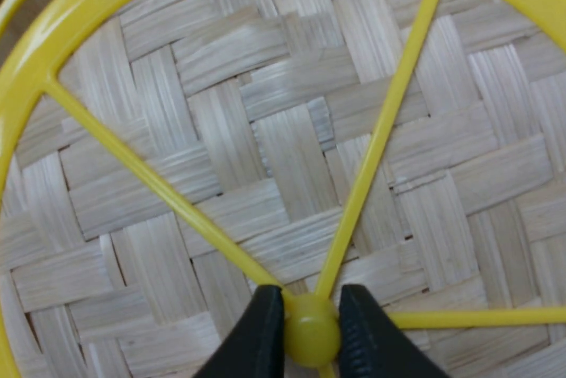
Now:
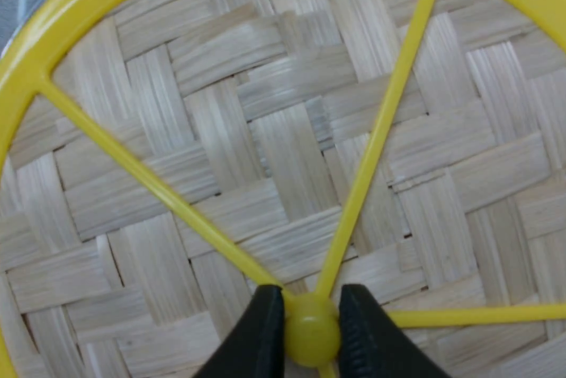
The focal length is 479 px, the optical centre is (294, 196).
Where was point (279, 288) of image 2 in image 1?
on the gripper
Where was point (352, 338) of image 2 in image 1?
on the gripper
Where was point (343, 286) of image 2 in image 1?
on the gripper
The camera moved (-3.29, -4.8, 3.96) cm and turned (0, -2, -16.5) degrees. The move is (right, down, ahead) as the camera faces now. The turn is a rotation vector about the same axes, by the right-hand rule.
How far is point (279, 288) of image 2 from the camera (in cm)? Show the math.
Match in image 1: it moves with the camera, so can't triangulate
Estimated depth ≈ 11.1 cm
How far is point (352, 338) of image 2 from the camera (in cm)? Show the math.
Match in image 1: it moves with the camera, so can't triangulate
Estimated depth ≈ 9.7 cm
